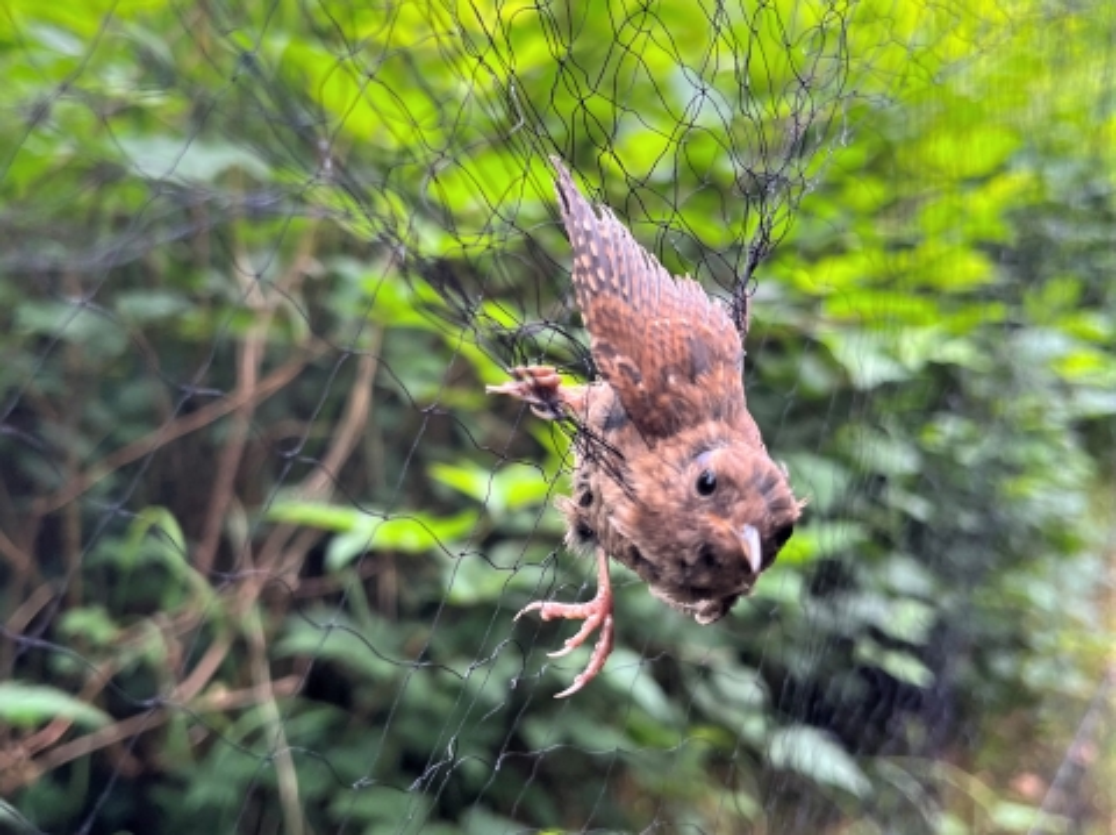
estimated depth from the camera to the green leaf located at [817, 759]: 73.3 cm
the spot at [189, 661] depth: 69.2 cm
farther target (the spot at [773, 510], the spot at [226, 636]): the spot at [226, 636]
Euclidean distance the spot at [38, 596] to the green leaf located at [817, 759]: 34.9 cm
